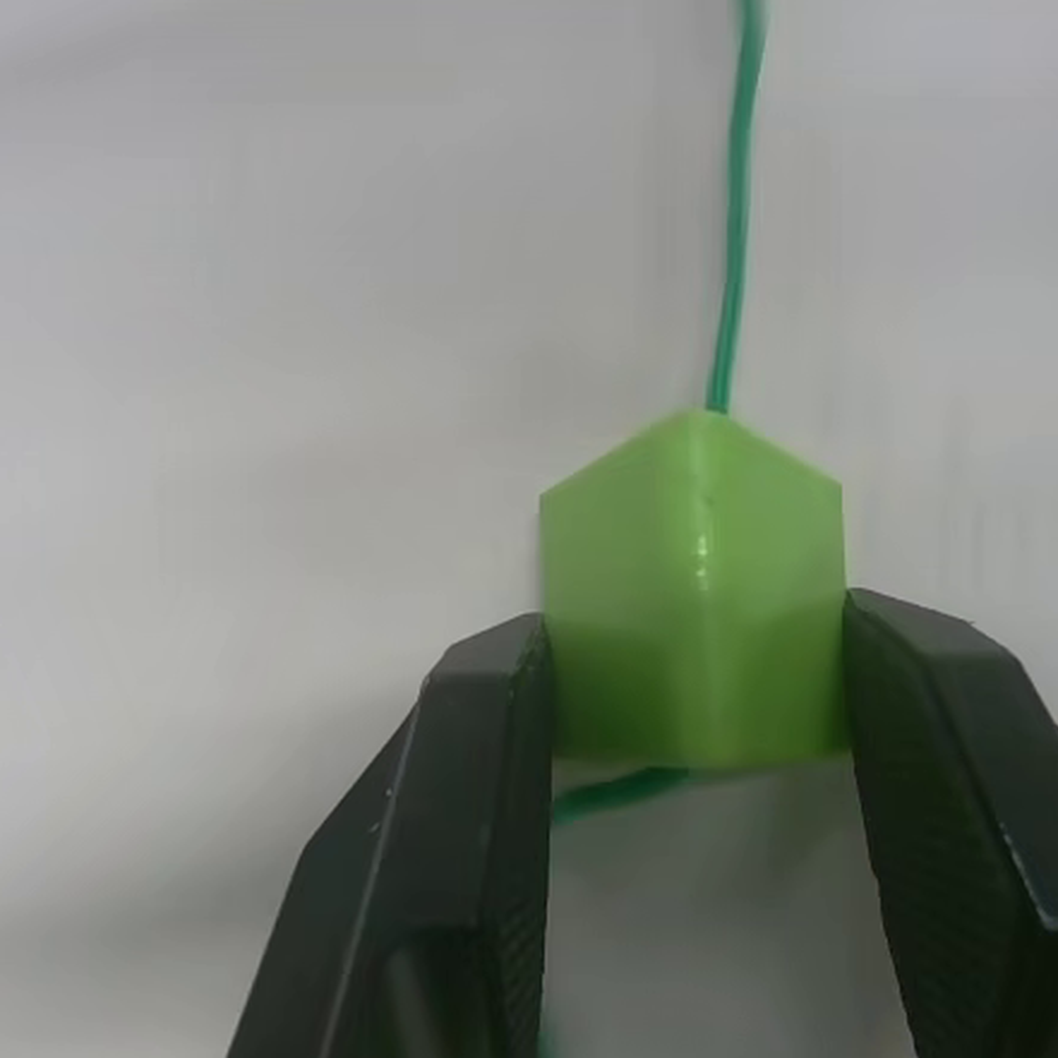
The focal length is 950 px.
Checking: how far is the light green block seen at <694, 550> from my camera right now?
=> Approximately 85 mm.
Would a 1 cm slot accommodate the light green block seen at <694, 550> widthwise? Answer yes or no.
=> No.
